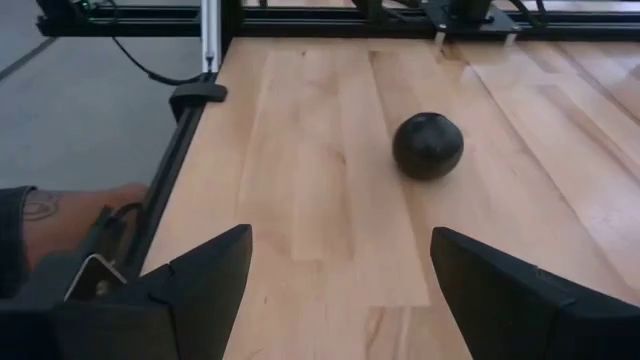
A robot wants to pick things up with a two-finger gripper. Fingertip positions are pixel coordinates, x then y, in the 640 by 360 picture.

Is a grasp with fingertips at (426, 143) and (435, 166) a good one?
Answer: No

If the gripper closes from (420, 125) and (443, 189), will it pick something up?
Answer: Yes

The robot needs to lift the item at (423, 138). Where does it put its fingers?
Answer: [[373, 148], [477, 158]]

